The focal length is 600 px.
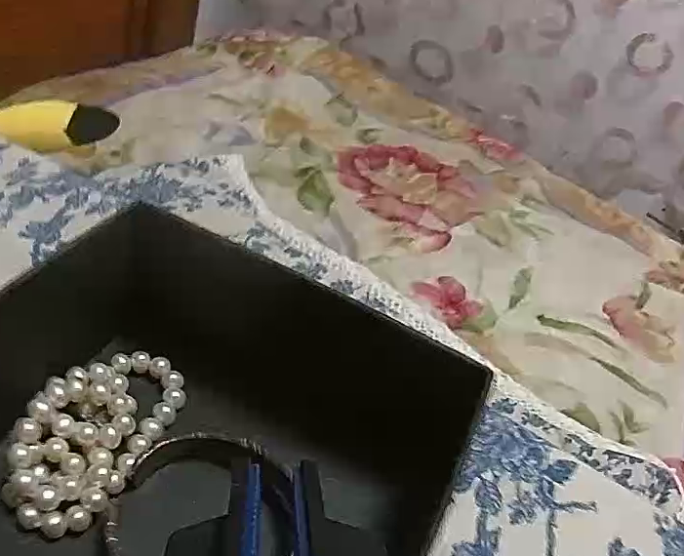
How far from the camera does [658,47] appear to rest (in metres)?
1.545

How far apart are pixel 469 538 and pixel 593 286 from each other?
2.680 ft

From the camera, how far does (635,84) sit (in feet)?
5.353

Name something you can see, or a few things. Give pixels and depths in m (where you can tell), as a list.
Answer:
- black open box [279, 308]: 0.185 m
- white pearl necklace [84, 445]
- silver bangle [172, 455]

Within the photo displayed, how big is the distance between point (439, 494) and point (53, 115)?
0.591 meters

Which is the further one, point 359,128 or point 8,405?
point 359,128

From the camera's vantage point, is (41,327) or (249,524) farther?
(41,327)

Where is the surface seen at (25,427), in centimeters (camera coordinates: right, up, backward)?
(-9.0, -4.2, -15.1)

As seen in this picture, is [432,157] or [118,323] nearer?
[118,323]

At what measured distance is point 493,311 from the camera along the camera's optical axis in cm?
78.5

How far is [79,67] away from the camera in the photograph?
1.063 metres

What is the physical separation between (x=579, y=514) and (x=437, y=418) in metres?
0.085

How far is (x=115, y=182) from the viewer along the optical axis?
61.8cm

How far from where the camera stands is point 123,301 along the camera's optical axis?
7.82 inches

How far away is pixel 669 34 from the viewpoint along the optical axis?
1509 millimetres

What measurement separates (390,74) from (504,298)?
1354 millimetres

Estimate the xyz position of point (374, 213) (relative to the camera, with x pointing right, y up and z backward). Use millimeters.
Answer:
(48, 96, -892)

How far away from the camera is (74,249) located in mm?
168
